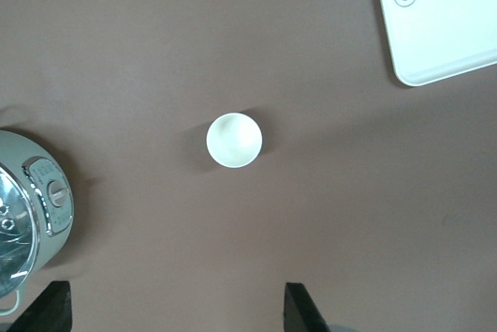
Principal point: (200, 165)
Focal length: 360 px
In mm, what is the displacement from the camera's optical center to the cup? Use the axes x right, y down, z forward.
(48, -39, 530)

